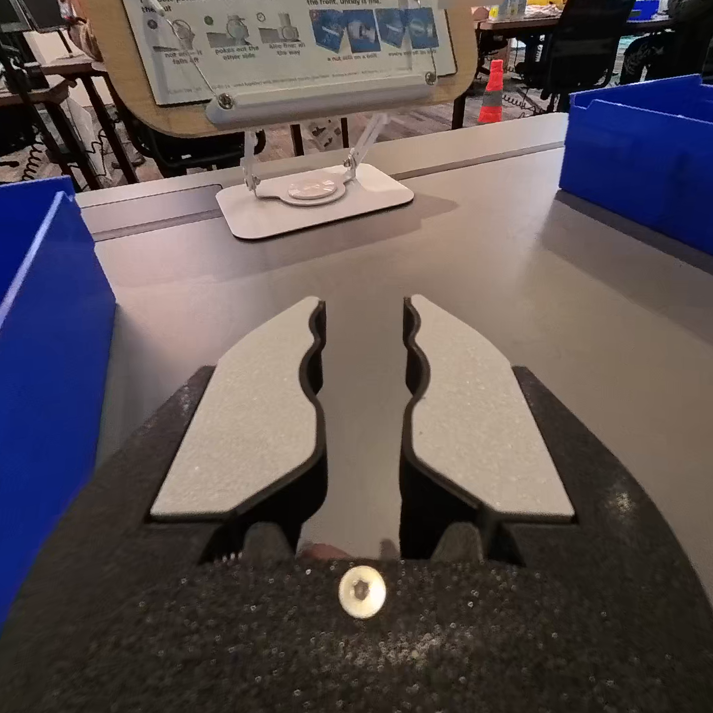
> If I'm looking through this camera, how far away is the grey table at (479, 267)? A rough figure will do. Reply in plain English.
Close to 0.34 metres.
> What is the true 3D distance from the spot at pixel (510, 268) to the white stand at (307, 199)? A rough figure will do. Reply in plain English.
The distance is about 0.26 metres.
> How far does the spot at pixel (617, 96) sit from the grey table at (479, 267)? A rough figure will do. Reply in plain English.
Close to 0.30 metres.
